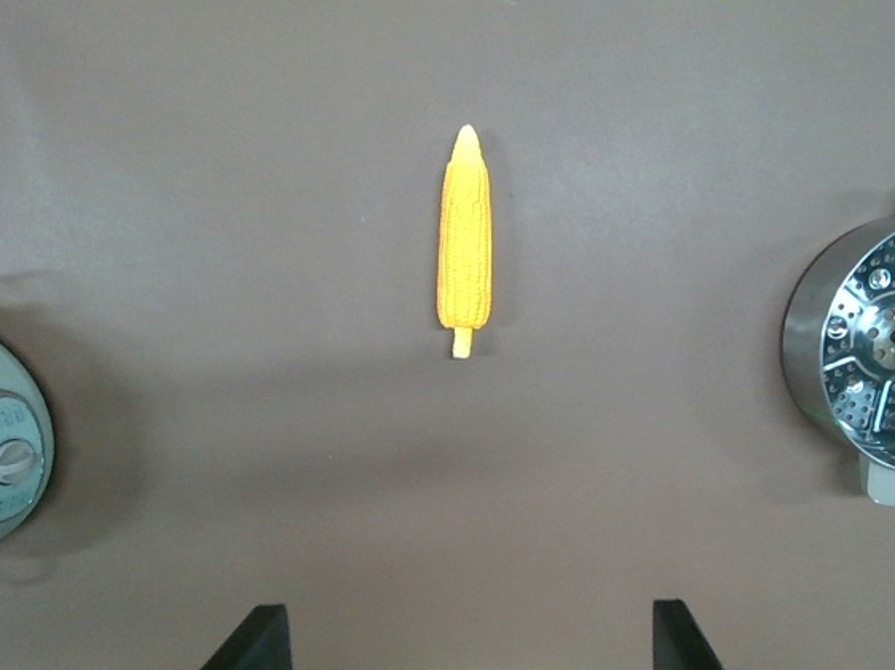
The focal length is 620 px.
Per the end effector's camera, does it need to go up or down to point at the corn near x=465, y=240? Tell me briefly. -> Direction: up.
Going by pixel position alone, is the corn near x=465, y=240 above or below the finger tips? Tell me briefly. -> In the picture, the corn near x=465, y=240 is above the finger tips.
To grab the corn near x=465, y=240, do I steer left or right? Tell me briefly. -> My answer: left.
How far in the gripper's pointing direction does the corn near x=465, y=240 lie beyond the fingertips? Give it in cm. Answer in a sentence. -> The corn near x=465, y=240 is 40 centimeters ahead.
